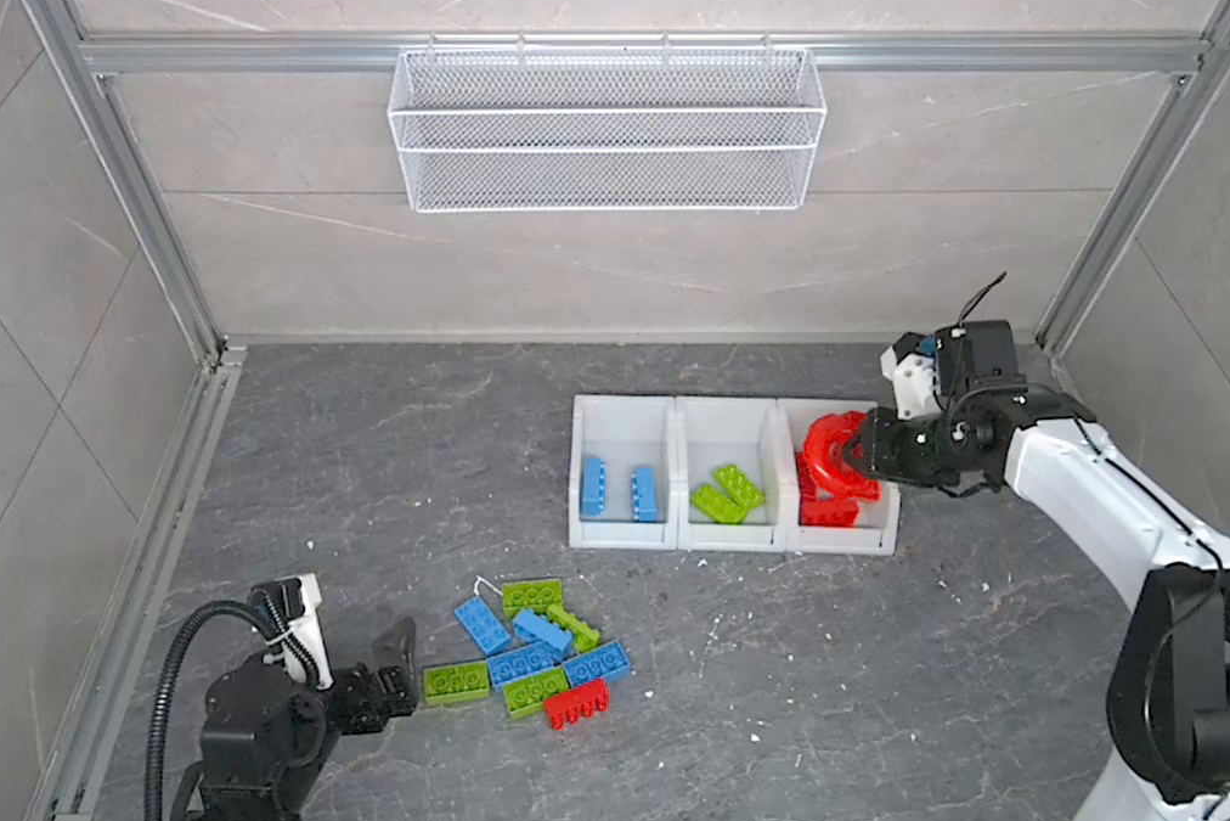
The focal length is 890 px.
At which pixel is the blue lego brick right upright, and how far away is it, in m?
(594, 471), 1.051 m
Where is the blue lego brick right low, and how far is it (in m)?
(645, 495), 1.031 m
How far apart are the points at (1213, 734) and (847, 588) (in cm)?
50.8
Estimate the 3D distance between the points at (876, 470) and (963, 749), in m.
0.300
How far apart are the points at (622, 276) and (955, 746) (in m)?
0.678
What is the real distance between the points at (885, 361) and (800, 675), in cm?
33.7
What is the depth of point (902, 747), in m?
0.879
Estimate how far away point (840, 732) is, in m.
0.889
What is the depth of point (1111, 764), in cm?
57.1
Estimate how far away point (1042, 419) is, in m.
0.665
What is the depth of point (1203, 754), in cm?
48.8
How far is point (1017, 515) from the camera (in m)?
1.058
